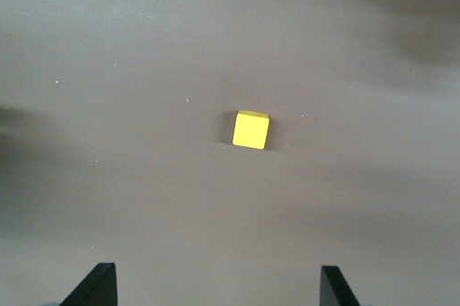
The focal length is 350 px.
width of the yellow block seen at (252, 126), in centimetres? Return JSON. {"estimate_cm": 5.1}
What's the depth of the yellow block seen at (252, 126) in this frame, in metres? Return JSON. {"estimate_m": 0.535}
